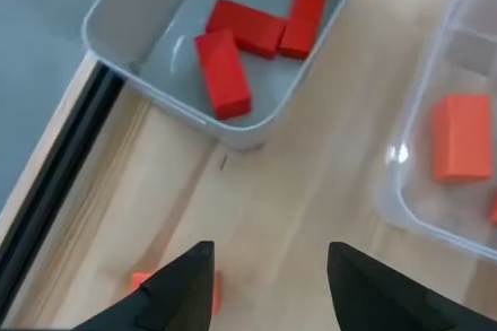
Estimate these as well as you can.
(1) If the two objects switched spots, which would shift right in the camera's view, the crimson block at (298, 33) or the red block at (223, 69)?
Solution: The red block.
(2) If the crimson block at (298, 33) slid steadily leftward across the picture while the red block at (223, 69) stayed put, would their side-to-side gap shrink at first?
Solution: Yes.
